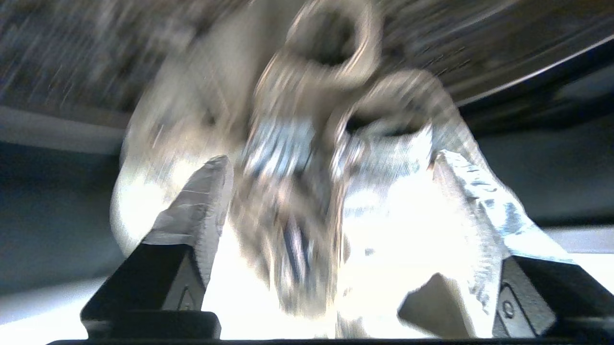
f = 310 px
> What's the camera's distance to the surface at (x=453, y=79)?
25.4 cm
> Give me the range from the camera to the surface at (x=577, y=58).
19.5 cm
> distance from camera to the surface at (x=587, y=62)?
19.2 cm
